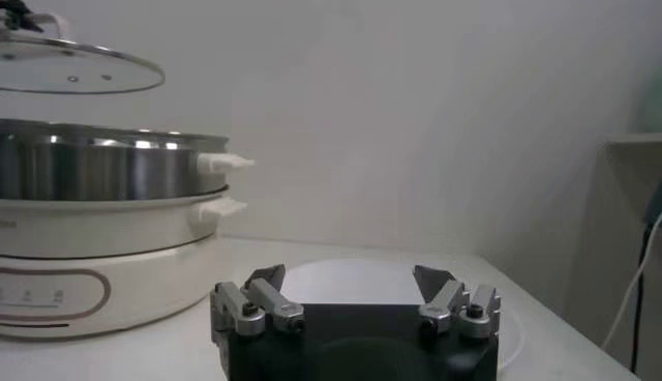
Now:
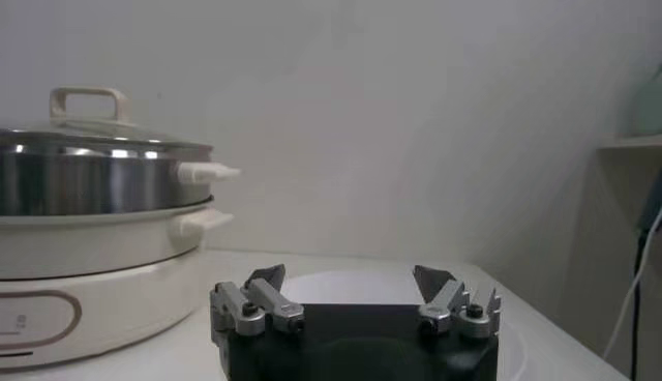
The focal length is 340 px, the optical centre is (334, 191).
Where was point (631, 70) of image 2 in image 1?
[644, 63]
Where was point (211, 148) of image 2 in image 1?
[227, 140]
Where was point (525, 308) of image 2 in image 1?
[527, 296]
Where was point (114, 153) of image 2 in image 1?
[138, 144]
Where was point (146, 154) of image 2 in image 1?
[167, 145]
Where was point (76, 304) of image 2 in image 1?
[105, 283]
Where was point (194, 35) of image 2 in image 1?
[208, 28]
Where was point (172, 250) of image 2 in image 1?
[191, 235]
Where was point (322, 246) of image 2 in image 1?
[330, 235]
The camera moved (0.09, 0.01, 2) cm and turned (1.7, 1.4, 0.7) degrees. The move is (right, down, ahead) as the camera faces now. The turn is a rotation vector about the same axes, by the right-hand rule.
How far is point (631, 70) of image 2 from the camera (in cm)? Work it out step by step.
Match in image 1: (644, 63)
Lens distortion: small
Corrected for the turn = (644, 63) rotated by (-1.7, -1.4, -0.7) degrees = (624, 73)
Disparity in x = 624 - 631 = -7 px, too small to triangulate
Depth: about 76.1 cm
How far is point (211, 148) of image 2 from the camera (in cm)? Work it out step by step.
Match in image 1: (227, 140)
Lens distortion: small
Corrected for the turn = (227, 140) rotated by (-1.7, -1.4, -0.7) degrees = (218, 151)
Disparity in x = 218 - 211 = 7 px, too small to triangulate
Depth: about 45.3 cm
